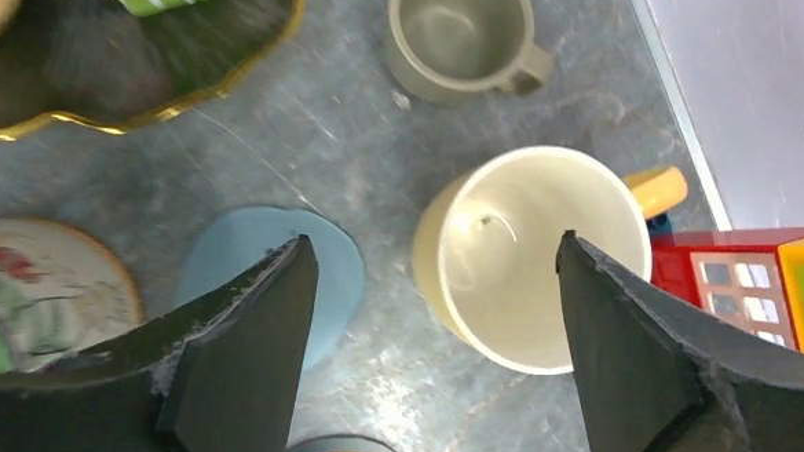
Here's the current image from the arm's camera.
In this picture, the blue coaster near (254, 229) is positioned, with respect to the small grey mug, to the left.
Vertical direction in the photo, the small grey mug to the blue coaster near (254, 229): down.
